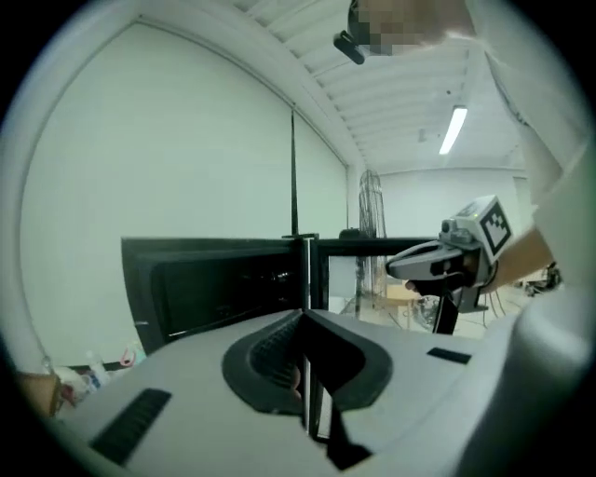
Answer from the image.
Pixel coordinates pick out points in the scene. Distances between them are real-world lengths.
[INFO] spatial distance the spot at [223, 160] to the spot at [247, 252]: 32.1in.
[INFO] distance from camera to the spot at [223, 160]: 30.0in.
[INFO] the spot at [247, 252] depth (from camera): 10.4in.
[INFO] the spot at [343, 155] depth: 96.3in.
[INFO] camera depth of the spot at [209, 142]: 26.3in.
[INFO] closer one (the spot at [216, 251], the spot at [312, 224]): The spot at [216, 251].
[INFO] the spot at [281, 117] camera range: 46.7in.
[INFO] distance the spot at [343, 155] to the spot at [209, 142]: 98.2in.
